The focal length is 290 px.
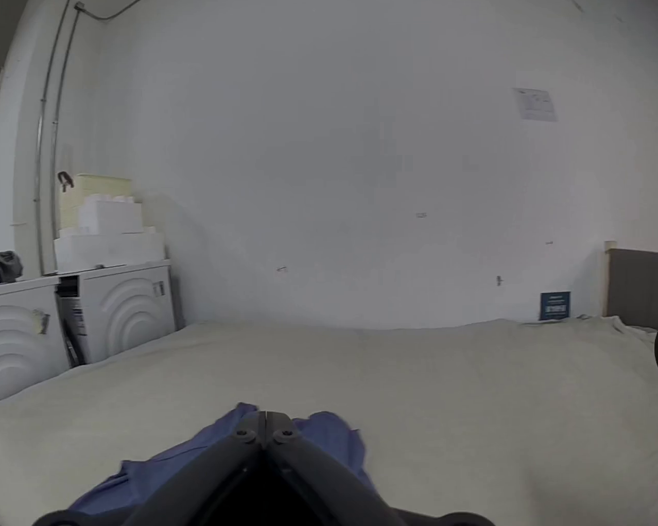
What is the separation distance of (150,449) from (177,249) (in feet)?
4.175

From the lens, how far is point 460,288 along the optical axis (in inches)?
47.06

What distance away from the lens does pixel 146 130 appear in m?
1.439

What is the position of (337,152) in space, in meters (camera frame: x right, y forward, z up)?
(0.052, 1.254, 0.490)

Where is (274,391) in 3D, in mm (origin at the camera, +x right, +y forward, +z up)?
(-124, 647, -309)

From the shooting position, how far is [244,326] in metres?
1.255

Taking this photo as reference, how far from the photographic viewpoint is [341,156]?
1.254 m

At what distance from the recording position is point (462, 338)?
974 mm

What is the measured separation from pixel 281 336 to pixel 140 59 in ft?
6.704

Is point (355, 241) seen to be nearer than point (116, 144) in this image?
Yes

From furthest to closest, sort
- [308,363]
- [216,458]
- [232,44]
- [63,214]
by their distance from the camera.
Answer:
[232,44] → [63,214] → [308,363] → [216,458]

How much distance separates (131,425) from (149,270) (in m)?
0.933

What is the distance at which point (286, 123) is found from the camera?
128.5 cm

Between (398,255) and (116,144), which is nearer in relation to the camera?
(398,255)

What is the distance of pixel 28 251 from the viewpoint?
3.582 feet

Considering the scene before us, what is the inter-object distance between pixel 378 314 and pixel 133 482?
3.643 feet

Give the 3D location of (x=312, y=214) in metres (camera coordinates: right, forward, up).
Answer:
(-0.069, 1.300, 0.218)

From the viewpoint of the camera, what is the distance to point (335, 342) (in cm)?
102.2

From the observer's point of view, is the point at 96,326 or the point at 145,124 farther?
the point at 145,124

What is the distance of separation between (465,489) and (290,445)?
42.4 cm

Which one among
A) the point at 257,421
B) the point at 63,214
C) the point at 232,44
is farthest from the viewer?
the point at 232,44

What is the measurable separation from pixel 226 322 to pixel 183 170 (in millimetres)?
870

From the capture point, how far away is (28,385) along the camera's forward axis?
0.514m
